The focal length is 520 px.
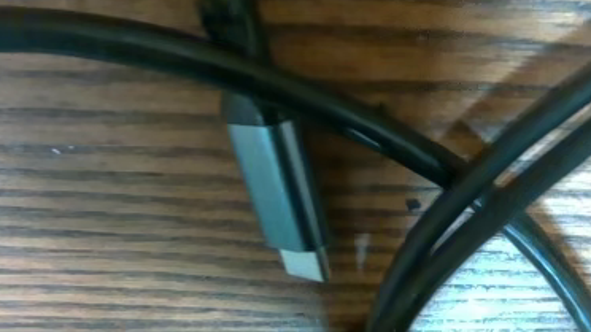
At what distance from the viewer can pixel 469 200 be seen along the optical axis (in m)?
0.07

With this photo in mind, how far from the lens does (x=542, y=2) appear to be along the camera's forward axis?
0.196 ft

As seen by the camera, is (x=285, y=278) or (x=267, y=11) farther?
(x=285, y=278)

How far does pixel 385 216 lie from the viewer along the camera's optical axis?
0.256 ft

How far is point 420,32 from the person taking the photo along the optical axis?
6.4 centimetres

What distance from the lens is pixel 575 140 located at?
0.217 feet

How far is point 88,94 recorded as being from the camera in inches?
2.97

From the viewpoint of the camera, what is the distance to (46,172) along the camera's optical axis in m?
0.08

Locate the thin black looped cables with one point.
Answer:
(30, 34)

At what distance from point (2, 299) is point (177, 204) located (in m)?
0.04

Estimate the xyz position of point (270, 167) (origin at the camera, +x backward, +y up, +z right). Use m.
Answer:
(-0.073, 0.000, -0.003)

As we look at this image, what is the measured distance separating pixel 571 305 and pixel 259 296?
0.05 meters

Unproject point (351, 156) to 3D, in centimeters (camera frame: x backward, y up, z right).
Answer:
(-7.4, 0.1, 0.8)

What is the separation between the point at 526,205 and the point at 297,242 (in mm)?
34

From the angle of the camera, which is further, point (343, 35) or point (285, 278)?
point (285, 278)

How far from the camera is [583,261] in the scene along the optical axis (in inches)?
3.04

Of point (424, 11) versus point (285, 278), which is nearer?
point (424, 11)

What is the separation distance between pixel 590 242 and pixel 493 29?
3.9 cm
